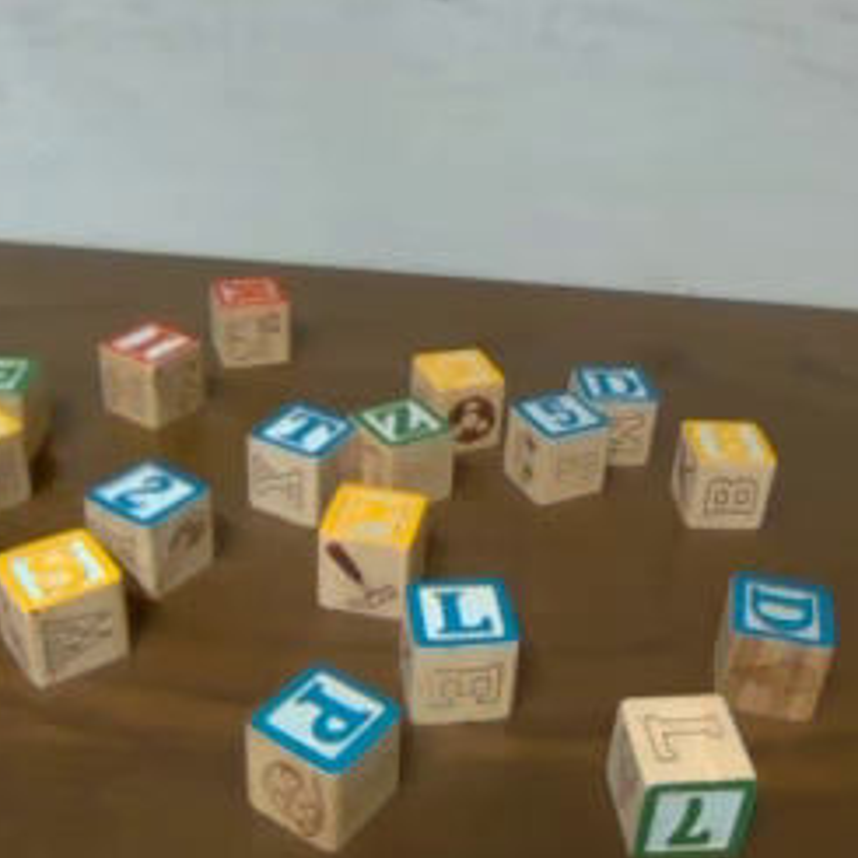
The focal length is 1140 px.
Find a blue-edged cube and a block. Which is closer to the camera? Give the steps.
Blue-edged cube: pixel (460, 628), depth ≈ 32.3 cm
Block: pixel (330, 723), depth ≈ 28.6 cm
Depths: 28.6 < 32.3
Closer to the camera: block
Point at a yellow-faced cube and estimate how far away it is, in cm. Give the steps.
Pixel: (57, 579)
Edge pixels: (39, 540), (83, 669)
Size in the image = √((83 - 39)² + (669 - 540)²) = 136 px
Physical size ≈ 4.1 cm
Distance = focal length · physical size / size in the image = 1140 · 4.1 / 136 = 34.4 cm
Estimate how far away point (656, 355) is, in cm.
56.3
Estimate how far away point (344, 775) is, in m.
0.276
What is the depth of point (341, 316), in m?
0.569
